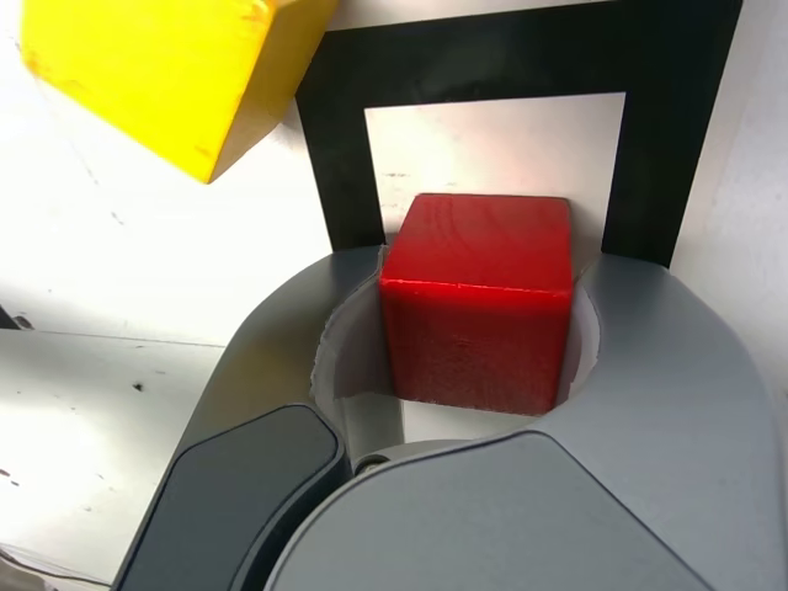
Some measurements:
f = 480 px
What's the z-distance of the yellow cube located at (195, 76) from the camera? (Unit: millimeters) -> around 84 millimeters
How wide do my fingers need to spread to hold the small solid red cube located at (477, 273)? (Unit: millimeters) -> around 39 millimeters
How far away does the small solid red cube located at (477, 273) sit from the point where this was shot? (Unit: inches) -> around 4.0 inches
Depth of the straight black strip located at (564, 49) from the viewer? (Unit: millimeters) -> around 104 millimeters
